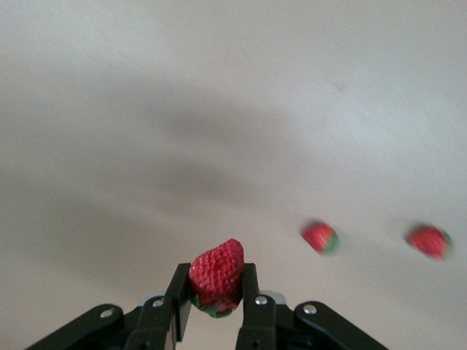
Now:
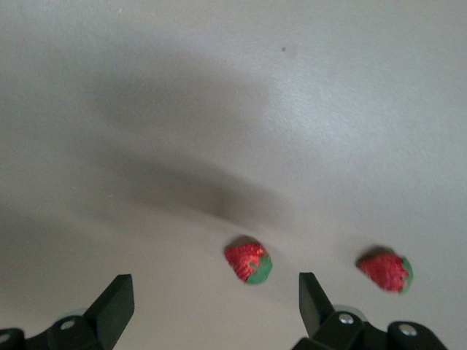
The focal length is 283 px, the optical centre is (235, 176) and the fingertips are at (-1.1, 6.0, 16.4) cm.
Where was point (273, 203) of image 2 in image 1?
[333, 193]
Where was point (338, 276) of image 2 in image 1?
[391, 247]
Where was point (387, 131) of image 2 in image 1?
[419, 136]
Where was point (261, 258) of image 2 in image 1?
[330, 235]
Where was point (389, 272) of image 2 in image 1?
[432, 243]
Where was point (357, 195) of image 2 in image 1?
[400, 185]
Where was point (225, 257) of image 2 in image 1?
[302, 236]
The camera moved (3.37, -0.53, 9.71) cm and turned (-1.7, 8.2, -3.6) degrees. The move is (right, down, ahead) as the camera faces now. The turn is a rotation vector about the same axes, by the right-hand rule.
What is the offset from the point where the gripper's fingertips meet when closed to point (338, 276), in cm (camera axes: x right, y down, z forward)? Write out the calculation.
Match in image 1: (391, 247)
Lens distortion: small
Corrected for the turn = (391, 247) rotated by (1.7, -8.2, 3.6) degrees = (337, 242)
Parallax in y = 242 - 276 = -34 px
Pixels from centre = 242 - 176 = 66 px
Depth = (focal length × move down - pixels from centre × move ahead) / parallax = (283 × (-0.53) - 66 × 9.71) / (-34) = (-149.99 - 640.86) / (-34) = -790.85 / (-34) = 23.3 cm
Right of the camera ≈ 8.6 cm
Down from the camera ≈ 8.4 cm
From the fingertips = (right, down, depth) - fingertips = (8.6, 8.4, 23.3) - (-1.1, 6.0, 16.4) = (9.7, 2.4, 6.9) cm
Would the fingertips close on that exact spot? no
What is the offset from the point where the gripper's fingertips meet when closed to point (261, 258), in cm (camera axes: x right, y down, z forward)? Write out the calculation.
Match in image 1: (330, 235)
Lens distortion: small
Corrected for the turn = (330, 235) rotated by (1.7, -8.2, 3.6) degrees = (283, 229)
Parallax in y = 229 - 258 = -29 px
Pixels from centre = 229 - 176 = 53 px
Depth = (focal length × move down - pixels from centre × move ahead) / parallax = (283 × (-0.53) - 53 × 9.71) / (-29) = (-149.99 - 514.63) / (-29) = -664.62 / (-29) = 22.9 cm
Right of the camera = (x - centre x) × depth / focal length = (261 - 235) × 22.9 / 283 = 2.1 cm
Down from the camera = (y - centre y) × depth / focal length = (258 - 176) × 22.9 / 283 = 6.6 cm
From the fingertips = (right, down, depth) - fingertips = (2.1, 6.6, 22.9) - (-1.1, 6.0, 16.4) = (3.2, 0.6, 6.5) cm
Would the fingertips close on that exact spot? no
